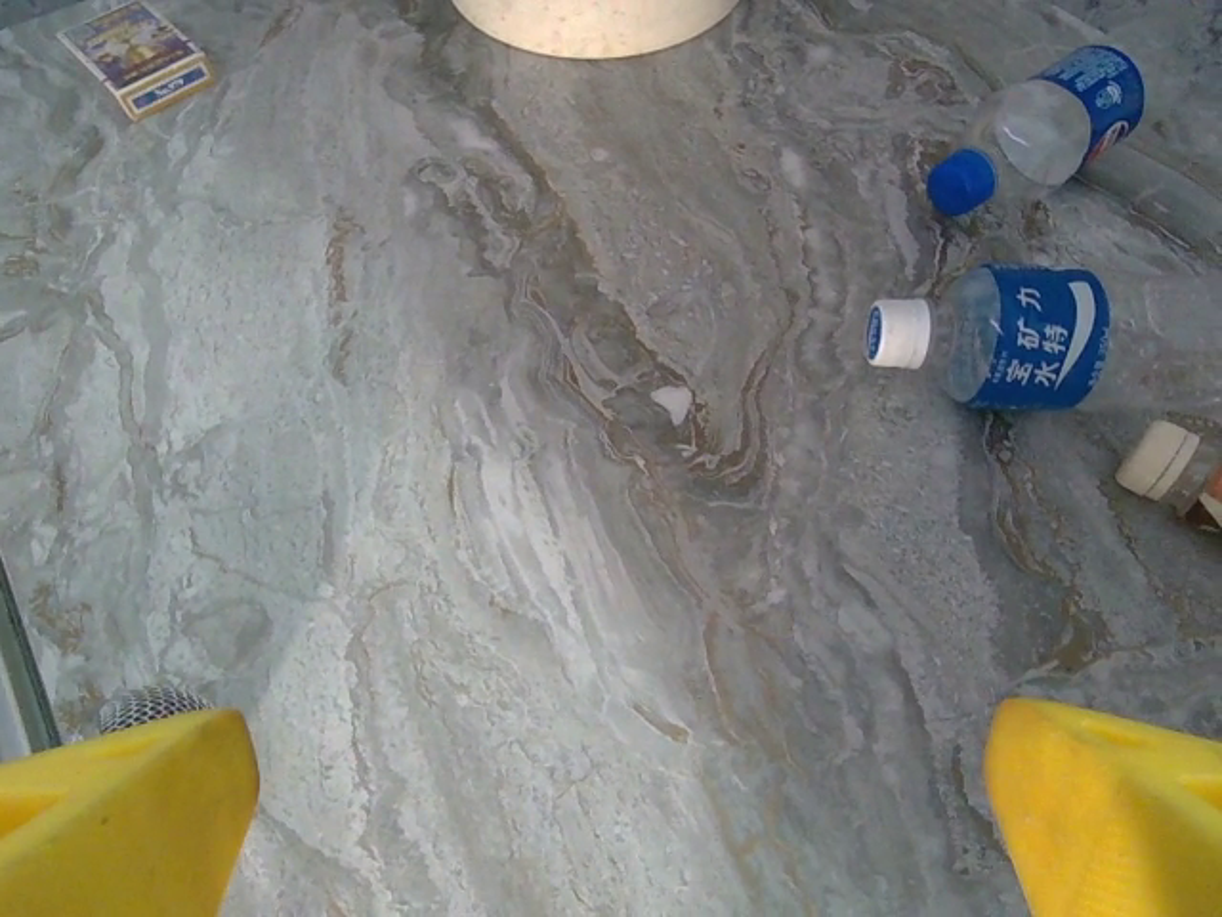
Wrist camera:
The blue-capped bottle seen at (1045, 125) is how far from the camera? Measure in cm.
38.1cm
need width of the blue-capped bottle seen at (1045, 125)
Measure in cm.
5.8cm
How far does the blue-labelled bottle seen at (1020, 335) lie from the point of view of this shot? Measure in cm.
30.4cm
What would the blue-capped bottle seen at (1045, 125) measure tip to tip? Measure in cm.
12.1cm
